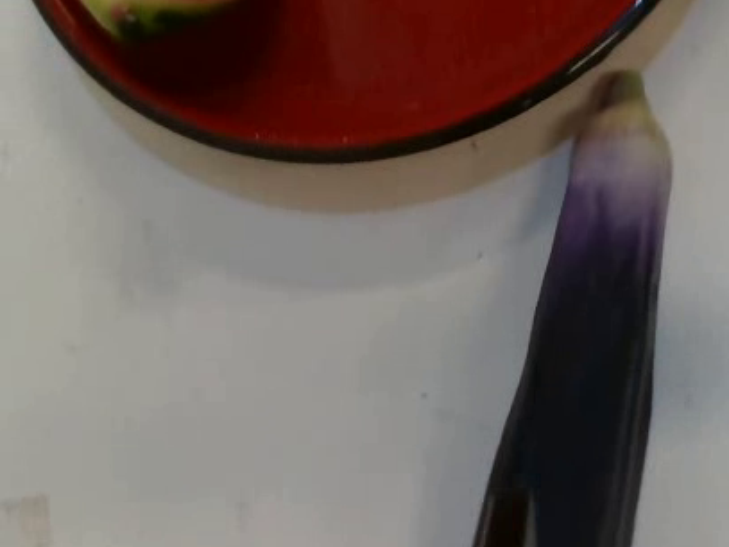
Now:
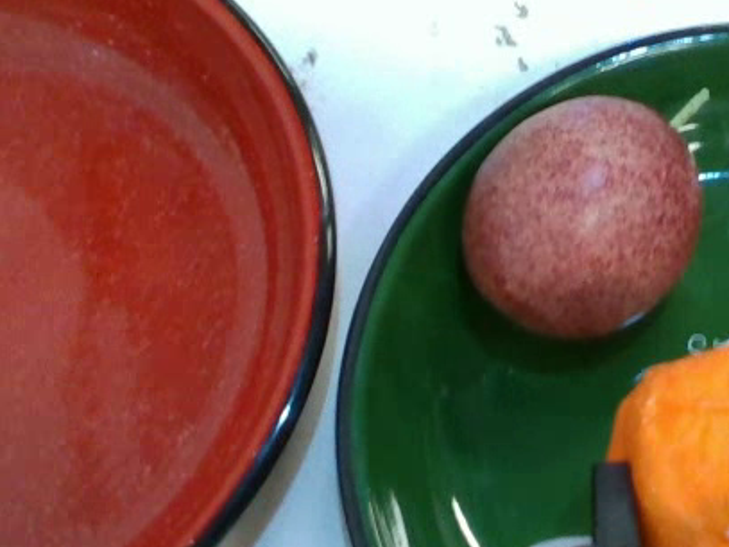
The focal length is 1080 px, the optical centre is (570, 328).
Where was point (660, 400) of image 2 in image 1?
out of view
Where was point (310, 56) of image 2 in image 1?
out of view
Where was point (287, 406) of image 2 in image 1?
out of view
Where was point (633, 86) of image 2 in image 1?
out of view
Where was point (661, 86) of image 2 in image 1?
out of view
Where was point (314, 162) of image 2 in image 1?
out of view
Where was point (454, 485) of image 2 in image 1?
out of view
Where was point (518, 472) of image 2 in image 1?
out of view
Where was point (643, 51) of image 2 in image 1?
out of view
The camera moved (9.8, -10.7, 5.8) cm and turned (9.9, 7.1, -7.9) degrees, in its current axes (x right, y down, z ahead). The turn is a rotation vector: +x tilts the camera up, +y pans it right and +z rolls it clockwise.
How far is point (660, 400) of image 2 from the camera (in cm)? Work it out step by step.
Same point in image 1: out of view, so can't triangulate
Depth by eye ≈ 17.8 cm
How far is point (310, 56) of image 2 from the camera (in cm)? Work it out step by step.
Same point in image 1: out of view, so can't triangulate
Depth by eye ≈ 35.3 cm
